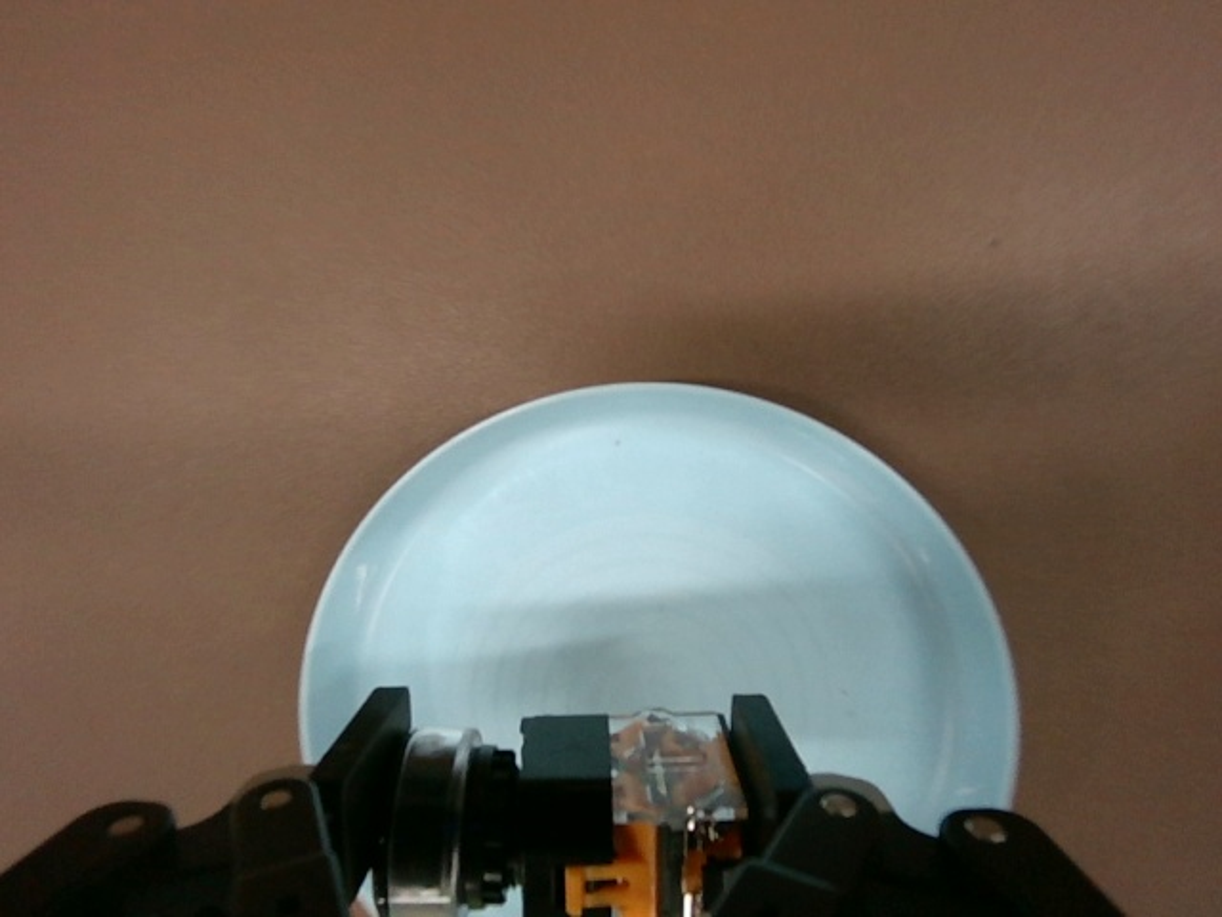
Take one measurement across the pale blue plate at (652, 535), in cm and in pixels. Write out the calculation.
True size: about 16.7 cm
Edge pixels: (342, 554), (998, 629)
Apparent size = sqrt((998 - 342)^2 + (629 - 554)^2) = 660 px
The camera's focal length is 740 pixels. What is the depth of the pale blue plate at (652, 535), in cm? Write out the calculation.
Distance from the camera = focal length * true size / apparent size = 740 * 16.7 / 660 = 18.7 cm
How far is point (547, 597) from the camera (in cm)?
20.3
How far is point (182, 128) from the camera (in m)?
0.196
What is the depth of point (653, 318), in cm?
19.6
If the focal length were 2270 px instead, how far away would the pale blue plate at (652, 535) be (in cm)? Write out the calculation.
Distance from the camera = focal length * true size / apparent size = 2270 * 16.7 / 660 = 57.4 cm
